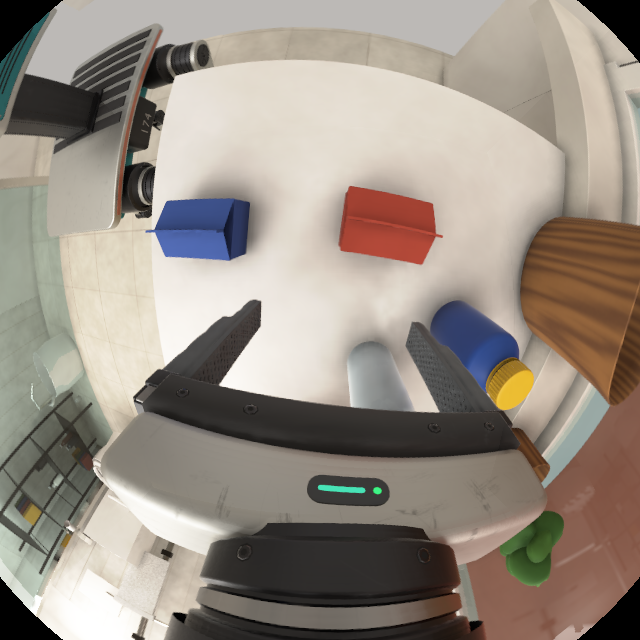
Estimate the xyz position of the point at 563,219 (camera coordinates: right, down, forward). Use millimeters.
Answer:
(315, -130, 189)

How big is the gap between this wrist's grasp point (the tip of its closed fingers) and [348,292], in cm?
7.9

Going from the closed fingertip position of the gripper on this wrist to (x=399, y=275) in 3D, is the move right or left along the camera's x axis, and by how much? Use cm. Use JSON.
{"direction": "right", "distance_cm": 7.6}

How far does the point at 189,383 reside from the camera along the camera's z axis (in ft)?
0.25

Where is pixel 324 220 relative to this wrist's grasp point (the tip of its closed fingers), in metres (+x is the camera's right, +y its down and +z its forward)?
(-0.009, -0.108, 0.039)

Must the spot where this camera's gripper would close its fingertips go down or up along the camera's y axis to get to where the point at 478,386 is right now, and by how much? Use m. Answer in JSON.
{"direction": "down", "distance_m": 0.033}

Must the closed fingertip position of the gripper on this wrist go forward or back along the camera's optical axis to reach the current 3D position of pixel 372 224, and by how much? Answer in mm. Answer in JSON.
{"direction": "back", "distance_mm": 21}

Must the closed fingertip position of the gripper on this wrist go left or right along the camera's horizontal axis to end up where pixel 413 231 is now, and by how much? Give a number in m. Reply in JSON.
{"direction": "right", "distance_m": 0.064}

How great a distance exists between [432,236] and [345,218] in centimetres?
7.7

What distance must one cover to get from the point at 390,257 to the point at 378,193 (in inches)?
2.31

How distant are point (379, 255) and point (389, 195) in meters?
0.06

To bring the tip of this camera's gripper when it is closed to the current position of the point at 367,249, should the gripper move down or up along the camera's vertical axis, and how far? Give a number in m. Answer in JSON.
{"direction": "up", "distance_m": 0.065}

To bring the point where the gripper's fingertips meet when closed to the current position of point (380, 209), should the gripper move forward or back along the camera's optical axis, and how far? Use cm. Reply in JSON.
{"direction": "back", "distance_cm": 2.1}

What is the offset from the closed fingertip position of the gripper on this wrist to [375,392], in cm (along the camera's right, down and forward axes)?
(3.5, 6.0, -0.1)

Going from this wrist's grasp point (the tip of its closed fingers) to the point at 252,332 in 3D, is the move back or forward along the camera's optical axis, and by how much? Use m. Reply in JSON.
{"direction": "back", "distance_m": 0.021}

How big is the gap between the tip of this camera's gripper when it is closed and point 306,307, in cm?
8.4

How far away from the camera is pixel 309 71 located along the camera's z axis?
177mm

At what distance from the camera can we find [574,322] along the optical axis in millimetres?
157

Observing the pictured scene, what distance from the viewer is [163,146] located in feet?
0.69

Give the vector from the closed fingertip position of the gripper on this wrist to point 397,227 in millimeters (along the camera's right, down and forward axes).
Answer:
(46, -74, -33)
